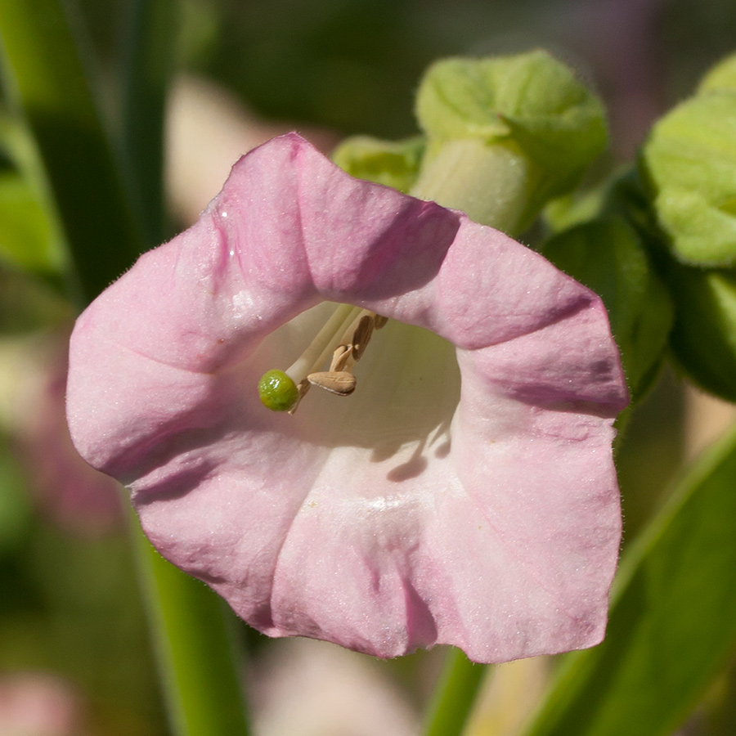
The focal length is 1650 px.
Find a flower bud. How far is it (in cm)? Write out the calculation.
Pixel: (505, 134)
Edges: (427, 152), (602, 114)
Size in pixels = sqrt((602 - 427)^2 + (152 - 114)^2) = 179 px
Actual size ≈ 1.0 cm
Depth = focal length * actual size / size in pixels = 1650 * 1.0 / 179 = 9.2 cm
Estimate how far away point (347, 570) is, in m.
0.09
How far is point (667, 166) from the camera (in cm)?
9.5
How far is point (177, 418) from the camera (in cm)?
8.8
